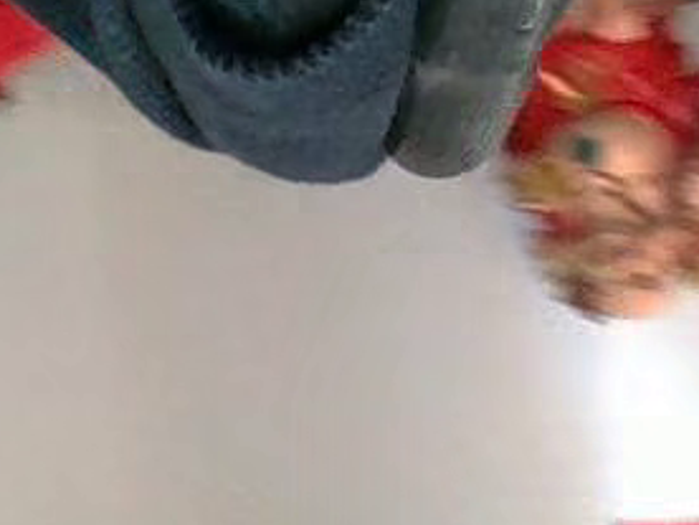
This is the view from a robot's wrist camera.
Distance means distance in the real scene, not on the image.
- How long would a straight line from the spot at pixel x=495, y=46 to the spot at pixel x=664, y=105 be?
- Approximately 1159 millimeters
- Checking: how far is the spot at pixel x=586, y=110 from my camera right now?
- Approximately 1185 millimeters
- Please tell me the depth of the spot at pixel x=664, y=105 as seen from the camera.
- Approximately 1166 millimeters
